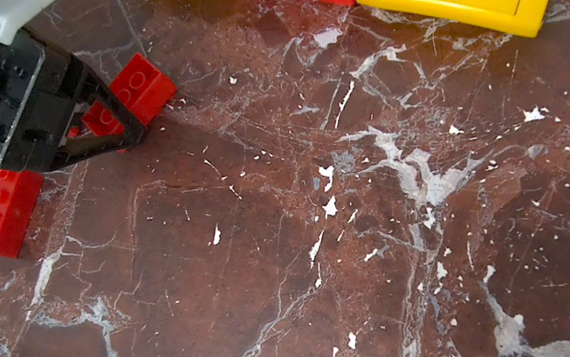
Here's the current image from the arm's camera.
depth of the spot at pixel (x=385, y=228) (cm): 26.4
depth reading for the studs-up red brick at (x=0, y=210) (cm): 36.2
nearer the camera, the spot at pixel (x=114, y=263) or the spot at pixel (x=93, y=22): spot at pixel (x=114, y=263)
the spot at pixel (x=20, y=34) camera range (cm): 26.7
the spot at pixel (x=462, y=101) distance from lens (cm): 27.1
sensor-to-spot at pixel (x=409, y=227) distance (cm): 25.8
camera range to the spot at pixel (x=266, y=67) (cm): 33.9
